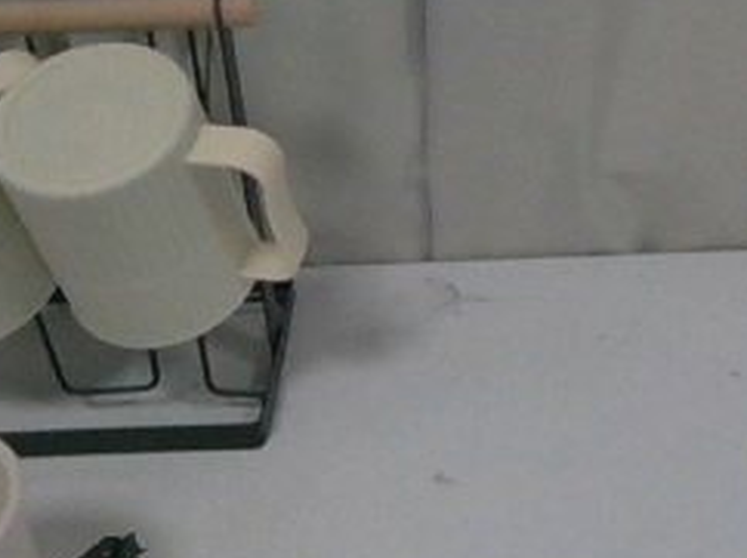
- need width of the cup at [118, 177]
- Looks like 0.08 m.
